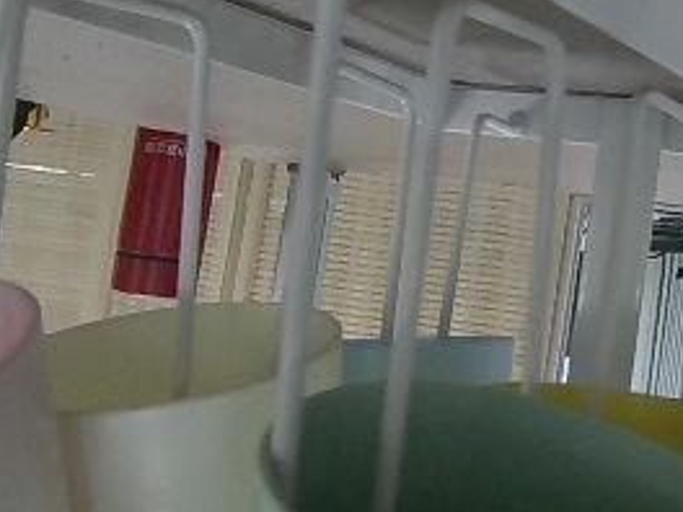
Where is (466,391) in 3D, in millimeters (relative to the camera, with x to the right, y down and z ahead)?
(21, 22, 198)

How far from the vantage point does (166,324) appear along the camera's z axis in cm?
28.5

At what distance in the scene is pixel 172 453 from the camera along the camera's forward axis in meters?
0.234

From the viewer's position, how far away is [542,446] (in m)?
0.196

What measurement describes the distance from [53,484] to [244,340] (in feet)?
0.232

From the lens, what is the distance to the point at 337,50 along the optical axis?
158 millimetres

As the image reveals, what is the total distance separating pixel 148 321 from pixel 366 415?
10.9 centimetres

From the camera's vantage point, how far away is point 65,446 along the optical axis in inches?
9.03

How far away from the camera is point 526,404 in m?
0.198

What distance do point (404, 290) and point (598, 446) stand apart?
0.042 metres

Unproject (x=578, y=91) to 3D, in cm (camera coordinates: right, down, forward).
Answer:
(6.6, -4.6, 33.1)

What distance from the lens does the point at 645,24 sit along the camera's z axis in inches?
6.84

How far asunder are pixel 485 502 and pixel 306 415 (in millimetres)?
35

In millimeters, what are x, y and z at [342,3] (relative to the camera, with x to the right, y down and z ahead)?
(0, -33, 157)

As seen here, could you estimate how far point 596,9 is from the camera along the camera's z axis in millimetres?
158

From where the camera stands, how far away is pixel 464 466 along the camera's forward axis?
19.6 cm
